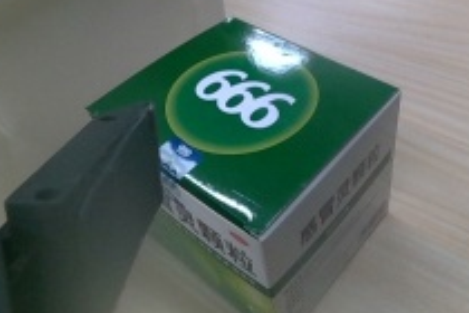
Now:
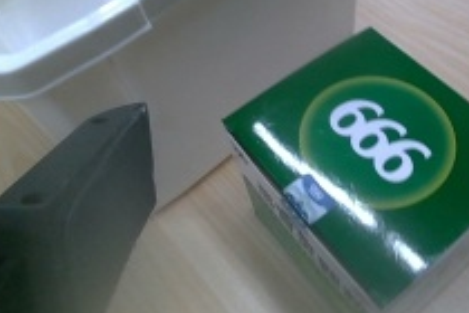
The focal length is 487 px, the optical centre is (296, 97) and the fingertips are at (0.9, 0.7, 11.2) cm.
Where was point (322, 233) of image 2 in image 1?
[193, 183]
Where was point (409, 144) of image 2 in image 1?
[274, 96]
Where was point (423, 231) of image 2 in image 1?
[293, 163]
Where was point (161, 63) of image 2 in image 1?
[13, 55]
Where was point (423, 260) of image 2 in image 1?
[296, 186]
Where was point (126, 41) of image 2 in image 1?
out of view
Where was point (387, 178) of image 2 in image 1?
[254, 126]
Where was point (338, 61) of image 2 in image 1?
[201, 44]
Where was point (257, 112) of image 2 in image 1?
[122, 96]
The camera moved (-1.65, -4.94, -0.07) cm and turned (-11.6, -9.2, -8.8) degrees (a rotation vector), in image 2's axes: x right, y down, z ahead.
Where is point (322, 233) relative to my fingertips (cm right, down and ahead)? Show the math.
In image 1: (193, 183)
Lens distortion: small
With the camera's turn undone = (193, 183) rotated by (11.6, 9.2, 8.8) degrees = (269, 73)
Disparity in y = 73 − 233 = -160 px
Pixels from centre = 73 − 97 = -24 px
Depth = (focal length × move down − pixels from centre × move ahead) / disparity = (487 × (-4.94) − (-24) × (-0.07)) / (-160) = (-2405.78 − 1.68) / (-160) = -2407.46 / (-160) = 15.0 cm
Right of the camera = (x − centre x) × depth / focal length = (322 − 296) × 15.0 / 487 = 0.8 cm
Down from the camera = (y − centre y) × depth / focal length = (233 − 97) × 15.0 / 487 = 4.2 cm
From the fingertips = (right, down, depth) − fingertips = (0.8, 4.2, 15.0) − (0.9, 0.7, 11.2) = (-0.1, 3.5, 3.8) cm
Between the fingers? no
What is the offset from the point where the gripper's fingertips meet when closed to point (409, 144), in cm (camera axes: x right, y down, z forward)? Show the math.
In image 1: (274, 96)
Lens distortion: small
With the camera's turn undone = (274, 96) rotated by (11.6, 9.2, 8.8) degrees = (361, -1)
Disparity in y = -1 − 144 = -145 px
Pixels from centre = -1 − 97 = -98 px
Depth = (focal length × move down − pixels from centre × move ahead) / disparity = (487 × (-4.94) − (-98) × (-0.07)) / (-145) = (-2405.78 − 6.86) / (-145) = -2412.64 / (-145) = 16.6 cm
Right of the camera = (x − centre x) × depth / focal length = (409 − 296) × 16.6 / 487 = 3.9 cm
Down from the camera = (y − centre y) × depth / focal length = (144 − 97) × 16.6 / 487 = 1.6 cm
From the fingertips = (right, down, depth) − fingertips = (3.9, 1.6, 16.6) − (0.9, 0.7, 11.2) = (3.0, 0.9, 5.4) cm
Between the fingers? no
